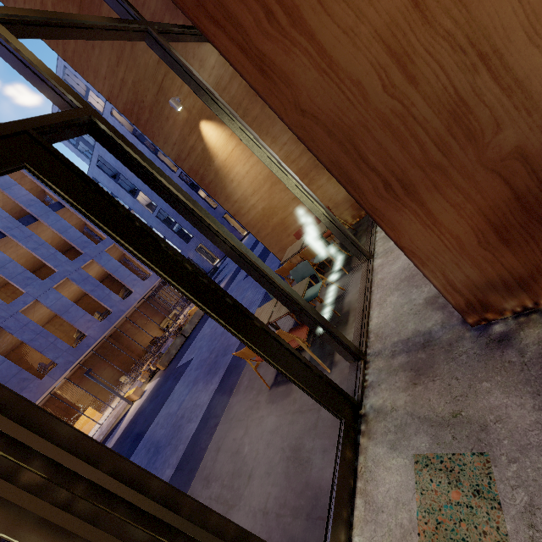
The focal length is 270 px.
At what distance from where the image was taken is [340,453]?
2.29m

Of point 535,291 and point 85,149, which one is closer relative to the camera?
point 535,291

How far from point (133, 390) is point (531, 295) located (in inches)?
672

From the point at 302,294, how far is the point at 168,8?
585 cm

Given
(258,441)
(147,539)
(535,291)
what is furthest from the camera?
(258,441)

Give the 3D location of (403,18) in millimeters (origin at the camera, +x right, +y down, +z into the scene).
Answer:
(676, -1290, 1383)

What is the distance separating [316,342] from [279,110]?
3.22 m

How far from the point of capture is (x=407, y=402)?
7.71 feet

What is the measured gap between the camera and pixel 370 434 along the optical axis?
241 cm

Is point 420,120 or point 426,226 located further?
point 426,226

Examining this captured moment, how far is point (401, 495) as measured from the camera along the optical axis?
191 centimetres

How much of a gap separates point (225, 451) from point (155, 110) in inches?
280

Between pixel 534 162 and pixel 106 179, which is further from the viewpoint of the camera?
pixel 106 179

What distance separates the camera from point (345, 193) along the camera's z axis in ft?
19.9

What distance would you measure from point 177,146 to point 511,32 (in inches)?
264

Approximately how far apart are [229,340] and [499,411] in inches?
309

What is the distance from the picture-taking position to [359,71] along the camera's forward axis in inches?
61.7

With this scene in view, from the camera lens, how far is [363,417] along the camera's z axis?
102 inches

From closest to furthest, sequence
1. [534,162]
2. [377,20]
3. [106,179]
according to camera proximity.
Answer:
[377,20]
[534,162]
[106,179]

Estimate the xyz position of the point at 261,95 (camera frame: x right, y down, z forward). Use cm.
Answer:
(-6, -117, 181)

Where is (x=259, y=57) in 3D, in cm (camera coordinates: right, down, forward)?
(-7, -133, 168)

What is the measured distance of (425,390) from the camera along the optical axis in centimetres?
230

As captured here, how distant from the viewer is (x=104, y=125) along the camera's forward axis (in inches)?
90.7
